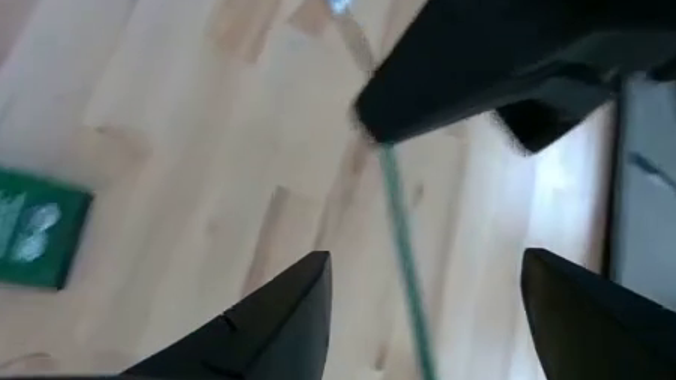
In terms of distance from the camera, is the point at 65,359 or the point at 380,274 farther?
the point at 380,274

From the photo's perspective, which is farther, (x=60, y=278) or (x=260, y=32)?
(x=260, y=32)

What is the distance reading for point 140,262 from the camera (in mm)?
321

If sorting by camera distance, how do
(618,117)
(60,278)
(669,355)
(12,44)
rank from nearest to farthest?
(669,355) < (60,278) < (12,44) < (618,117)

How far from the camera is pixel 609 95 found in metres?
0.135

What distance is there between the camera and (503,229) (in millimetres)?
483

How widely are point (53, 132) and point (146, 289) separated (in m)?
0.108

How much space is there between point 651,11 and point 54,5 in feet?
1.099

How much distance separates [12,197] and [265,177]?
152 mm

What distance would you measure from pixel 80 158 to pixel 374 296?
230 mm

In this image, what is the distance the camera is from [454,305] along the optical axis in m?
0.437

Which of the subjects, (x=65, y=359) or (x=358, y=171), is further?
(x=358, y=171)

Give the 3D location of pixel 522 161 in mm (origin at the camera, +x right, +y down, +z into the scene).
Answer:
(200, -31, 512)

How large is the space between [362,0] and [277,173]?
0.184 metres

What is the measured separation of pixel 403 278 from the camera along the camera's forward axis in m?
0.414

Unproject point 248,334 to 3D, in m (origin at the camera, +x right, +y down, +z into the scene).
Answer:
(-0.012, 0.020, 0.070)

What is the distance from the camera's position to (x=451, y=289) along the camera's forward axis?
1.436 feet

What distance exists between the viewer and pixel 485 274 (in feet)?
1.515

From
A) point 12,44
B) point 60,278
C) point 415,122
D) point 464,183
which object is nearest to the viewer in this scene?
point 415,122

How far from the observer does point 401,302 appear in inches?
16.10

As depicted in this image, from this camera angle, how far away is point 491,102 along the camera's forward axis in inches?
4.89

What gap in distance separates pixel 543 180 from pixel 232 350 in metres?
0.521

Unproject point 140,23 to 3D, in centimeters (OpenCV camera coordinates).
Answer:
(-13.1, -11.2, 34.3)
